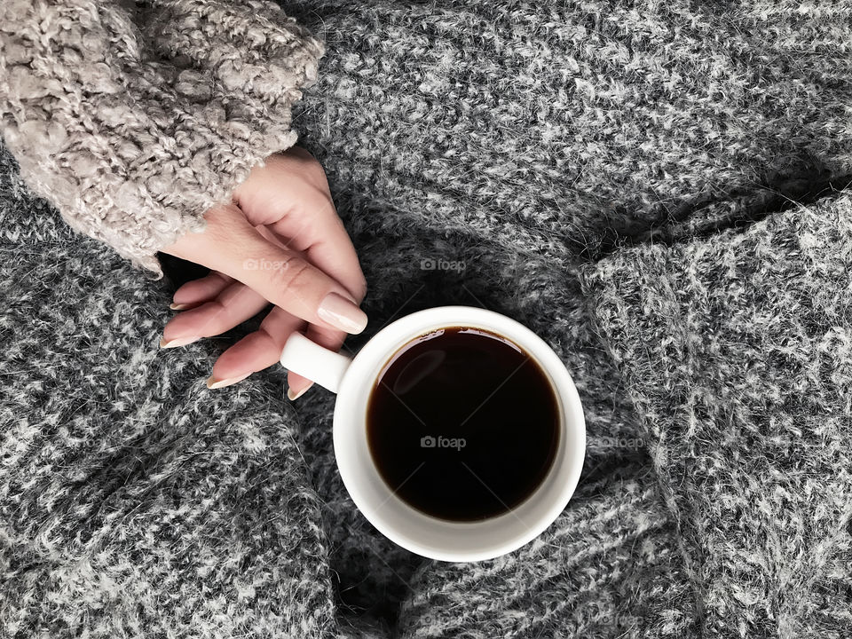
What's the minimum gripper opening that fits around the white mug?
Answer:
My estimate is 8.5 cm.
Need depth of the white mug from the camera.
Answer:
Depth: 32.5 cm.
